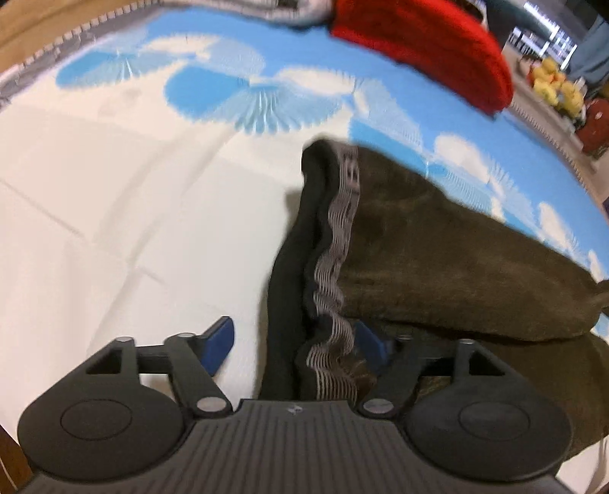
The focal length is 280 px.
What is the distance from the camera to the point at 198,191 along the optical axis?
10.49 inches

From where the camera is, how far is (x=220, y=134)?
0.311 metres

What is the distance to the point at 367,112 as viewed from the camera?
41.8 centimetres

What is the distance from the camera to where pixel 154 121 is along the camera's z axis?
0.984 ft

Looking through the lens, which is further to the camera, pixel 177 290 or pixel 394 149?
pixel 394 149

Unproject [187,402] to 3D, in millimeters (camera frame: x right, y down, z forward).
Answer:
(-28, 37, 60)

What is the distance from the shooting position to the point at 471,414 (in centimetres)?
5.0

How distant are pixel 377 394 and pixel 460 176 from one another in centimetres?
45.6

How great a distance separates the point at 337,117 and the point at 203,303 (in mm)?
325

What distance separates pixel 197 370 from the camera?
75mm

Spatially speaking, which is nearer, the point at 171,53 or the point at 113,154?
the point at 113,154

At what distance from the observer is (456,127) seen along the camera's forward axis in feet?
1.660

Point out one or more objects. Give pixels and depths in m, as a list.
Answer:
- red garment (426, 49): 0.543 m

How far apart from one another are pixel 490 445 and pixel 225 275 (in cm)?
22.1

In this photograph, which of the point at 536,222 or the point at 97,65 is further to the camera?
the point at 536,222

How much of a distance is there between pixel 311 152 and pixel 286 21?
589 millimetres

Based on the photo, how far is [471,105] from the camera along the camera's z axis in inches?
24.85

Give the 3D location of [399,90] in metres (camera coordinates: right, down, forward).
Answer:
(0.219, -0.354, 0.511)
